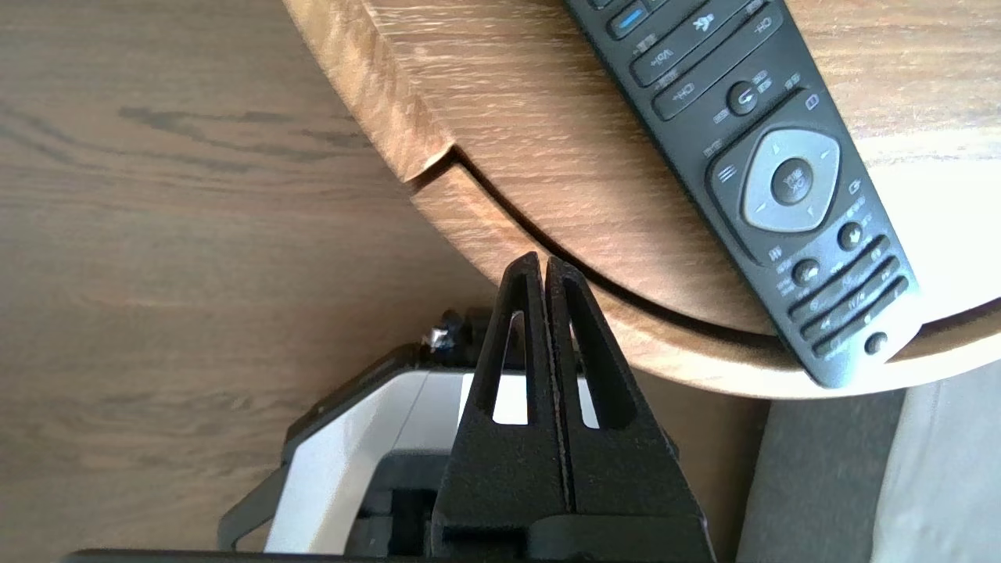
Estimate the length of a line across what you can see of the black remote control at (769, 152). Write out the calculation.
Physical size ≈ 4.6 cm
Endpoints: (694, 202), (836, 110)
Size in pixels = √((836 − 694)² + (202 − 110)²) = 169 px
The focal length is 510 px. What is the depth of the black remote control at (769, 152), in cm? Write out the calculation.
Distance = focal length × physical size ÷ size in pixels = 510 × 4.6 ÷ 169 = 13.9 cm
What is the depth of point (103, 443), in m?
0.81
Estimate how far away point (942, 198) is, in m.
0.18
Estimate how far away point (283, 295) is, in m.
0.78
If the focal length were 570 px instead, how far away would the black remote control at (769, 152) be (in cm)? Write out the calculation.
Distance = focal length × physical size ÷ size in pixels = 570 × 4.6 ÷ 169 = 15.5 cm
